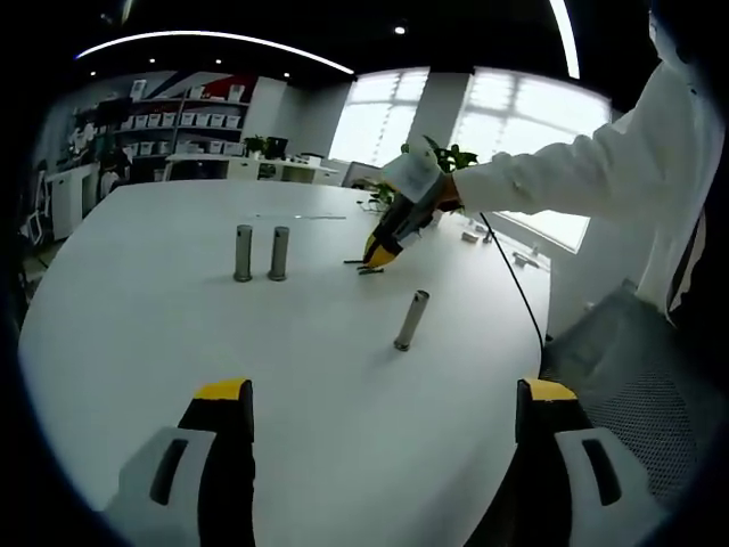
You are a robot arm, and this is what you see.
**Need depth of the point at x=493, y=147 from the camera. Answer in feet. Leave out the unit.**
7.1

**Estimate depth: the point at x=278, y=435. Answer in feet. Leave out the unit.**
0.4

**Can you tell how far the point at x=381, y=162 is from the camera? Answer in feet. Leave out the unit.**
10.7

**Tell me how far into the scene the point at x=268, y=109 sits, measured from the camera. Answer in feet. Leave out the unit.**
12.7

